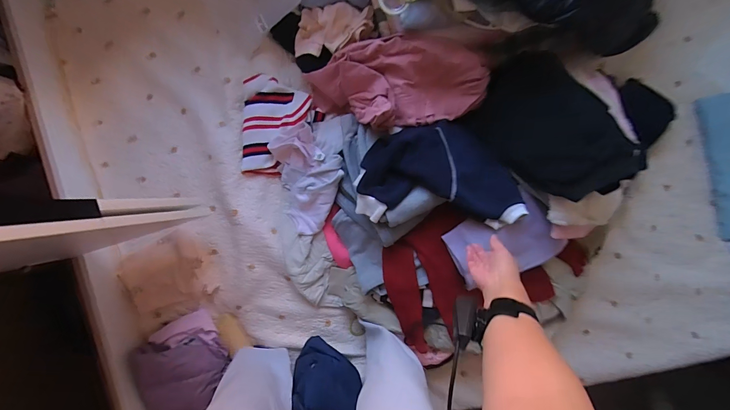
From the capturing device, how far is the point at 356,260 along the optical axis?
877mm

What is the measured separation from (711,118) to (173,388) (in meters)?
1.780

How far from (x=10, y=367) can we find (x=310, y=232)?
754 mm

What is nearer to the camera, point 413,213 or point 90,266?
point 413,213

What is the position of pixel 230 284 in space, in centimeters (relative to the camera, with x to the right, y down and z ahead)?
(-39.2, 23.1, 97.7)

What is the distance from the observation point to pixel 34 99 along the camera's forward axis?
86.2 cm

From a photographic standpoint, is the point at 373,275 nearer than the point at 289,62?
Yes

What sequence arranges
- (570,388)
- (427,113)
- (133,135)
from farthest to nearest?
(133,135)
(427,113)
(570,388)

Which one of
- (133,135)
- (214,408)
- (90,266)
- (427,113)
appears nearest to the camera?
(214,408)

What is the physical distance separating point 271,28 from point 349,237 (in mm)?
599

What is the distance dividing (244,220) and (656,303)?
1.154 metres

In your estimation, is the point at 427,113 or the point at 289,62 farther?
the point at 289,62

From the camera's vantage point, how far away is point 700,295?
89.6cm

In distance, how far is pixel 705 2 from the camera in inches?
36.27

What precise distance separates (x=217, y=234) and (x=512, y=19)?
908mm

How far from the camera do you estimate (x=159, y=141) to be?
0.960m

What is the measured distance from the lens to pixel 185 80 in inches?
37.51

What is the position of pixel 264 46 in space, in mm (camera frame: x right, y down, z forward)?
(-280, -441, 932)

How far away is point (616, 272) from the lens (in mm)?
954

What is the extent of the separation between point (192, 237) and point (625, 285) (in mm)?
1233

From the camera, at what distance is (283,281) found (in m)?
0.953

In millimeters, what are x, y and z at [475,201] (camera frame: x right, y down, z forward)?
(237, -8, 716)

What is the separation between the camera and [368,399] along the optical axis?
59.6cm
